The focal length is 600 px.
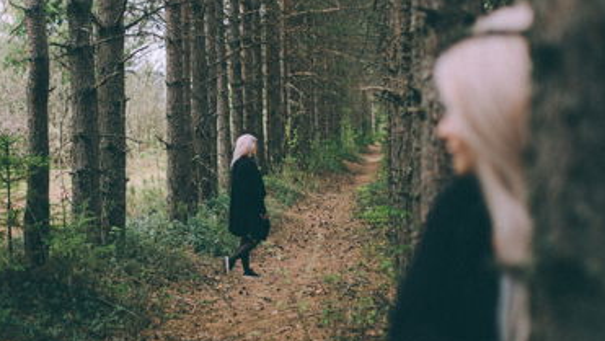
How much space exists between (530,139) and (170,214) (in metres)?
11.2

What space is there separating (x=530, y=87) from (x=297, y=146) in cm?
2128

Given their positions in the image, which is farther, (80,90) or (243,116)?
(243,116)

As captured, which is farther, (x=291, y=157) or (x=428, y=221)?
(x=291, y=157)

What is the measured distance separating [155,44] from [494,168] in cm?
1154

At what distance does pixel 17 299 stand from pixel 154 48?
6.60 meters

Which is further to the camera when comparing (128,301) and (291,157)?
(291,157)

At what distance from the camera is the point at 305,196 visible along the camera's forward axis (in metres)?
18.7

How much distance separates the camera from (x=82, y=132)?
28.7ft

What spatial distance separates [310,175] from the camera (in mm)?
21286

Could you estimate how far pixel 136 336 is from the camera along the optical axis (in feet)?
24.0

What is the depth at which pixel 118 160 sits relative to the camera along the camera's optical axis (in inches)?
398

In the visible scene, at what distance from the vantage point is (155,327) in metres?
7.70

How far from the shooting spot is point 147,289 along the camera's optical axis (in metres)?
8.63

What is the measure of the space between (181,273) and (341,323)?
361 cm

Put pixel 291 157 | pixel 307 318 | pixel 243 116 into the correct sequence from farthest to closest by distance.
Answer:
pixel 291 157 > pixel 243 116 > pixel 307 318

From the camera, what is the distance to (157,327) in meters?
7.72

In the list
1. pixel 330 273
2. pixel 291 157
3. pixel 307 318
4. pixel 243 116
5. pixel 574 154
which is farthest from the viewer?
pixel 291 157

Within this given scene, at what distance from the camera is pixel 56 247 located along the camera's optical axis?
7.92 meters

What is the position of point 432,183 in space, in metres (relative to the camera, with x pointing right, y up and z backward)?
(0.83, -0.08, -3.98)

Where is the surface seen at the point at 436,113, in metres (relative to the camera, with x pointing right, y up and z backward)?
(0.84, 0.37, -3.92)

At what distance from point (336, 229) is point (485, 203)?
42.2 ft

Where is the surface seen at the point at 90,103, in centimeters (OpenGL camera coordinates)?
(-325, 102, -883)
